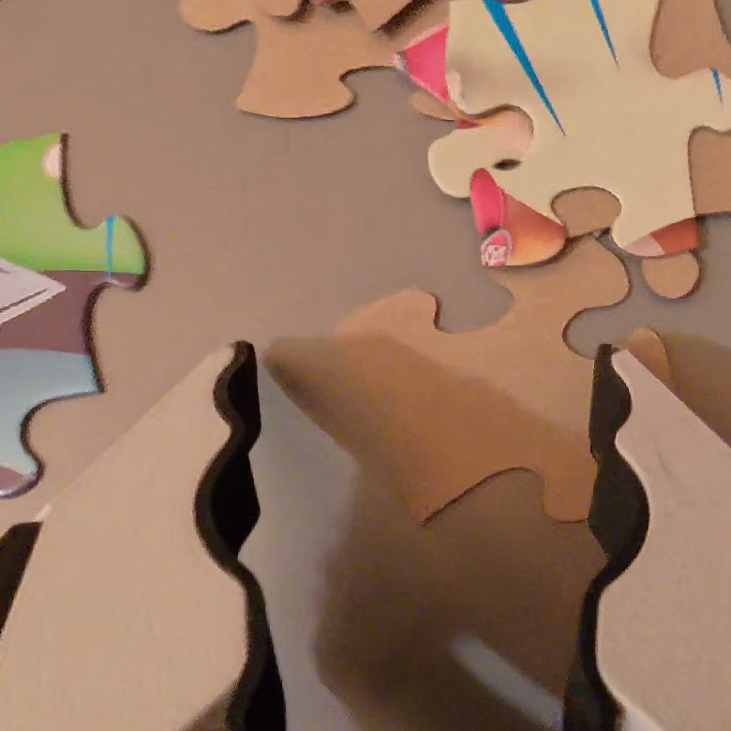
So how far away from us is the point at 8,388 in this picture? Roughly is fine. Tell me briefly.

It's 6 inches away.

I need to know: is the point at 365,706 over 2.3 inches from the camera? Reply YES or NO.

YES

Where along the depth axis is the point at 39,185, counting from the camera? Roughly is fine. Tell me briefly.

About 7 inches from the camera.

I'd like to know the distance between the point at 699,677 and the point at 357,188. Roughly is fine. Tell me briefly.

I get 5 inches.

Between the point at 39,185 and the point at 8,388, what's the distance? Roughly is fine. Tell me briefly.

It comes to 2 inches.

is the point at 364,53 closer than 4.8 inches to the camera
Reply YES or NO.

NO

